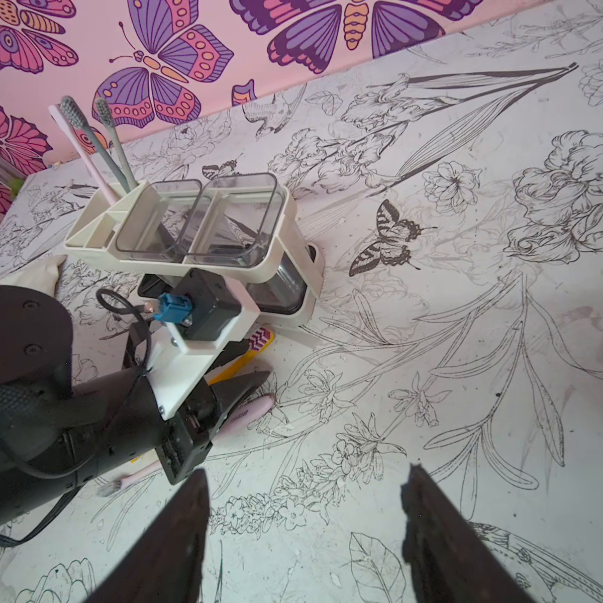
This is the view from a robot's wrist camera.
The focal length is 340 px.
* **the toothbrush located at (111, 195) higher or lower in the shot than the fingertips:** higher
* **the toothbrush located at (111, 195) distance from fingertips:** 14.3 inches
